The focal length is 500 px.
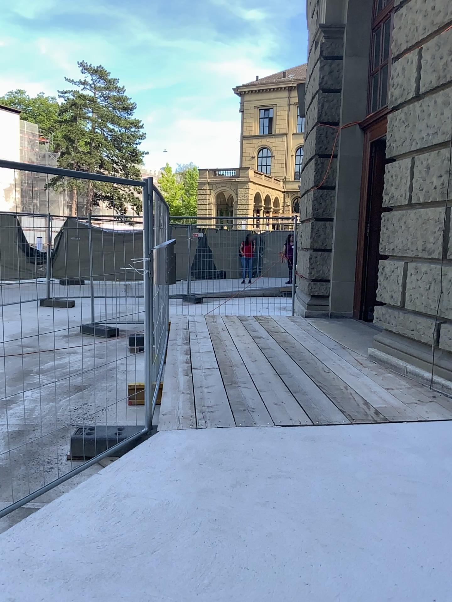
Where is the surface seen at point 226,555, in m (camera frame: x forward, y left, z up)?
(2.22, 0.00, -1.15)

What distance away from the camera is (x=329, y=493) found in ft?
8.82

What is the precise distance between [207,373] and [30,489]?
201 centimetres

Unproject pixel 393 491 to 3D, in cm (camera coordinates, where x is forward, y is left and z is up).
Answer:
(271, -91, -107)

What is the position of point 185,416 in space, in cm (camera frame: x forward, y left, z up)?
(382, 30, -93)

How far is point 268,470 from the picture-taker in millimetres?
2928

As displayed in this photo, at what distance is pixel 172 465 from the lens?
2982 millimetres

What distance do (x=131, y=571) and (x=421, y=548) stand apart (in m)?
1.29

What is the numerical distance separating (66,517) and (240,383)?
7.45ft

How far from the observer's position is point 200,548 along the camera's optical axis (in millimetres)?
2262

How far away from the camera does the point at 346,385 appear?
14.6ft

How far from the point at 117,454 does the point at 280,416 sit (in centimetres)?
122

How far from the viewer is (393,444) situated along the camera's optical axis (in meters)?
3.28

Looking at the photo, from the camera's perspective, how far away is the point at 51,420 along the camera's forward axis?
167 inches

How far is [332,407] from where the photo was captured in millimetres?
3977

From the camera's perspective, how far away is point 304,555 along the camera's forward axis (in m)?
2.22
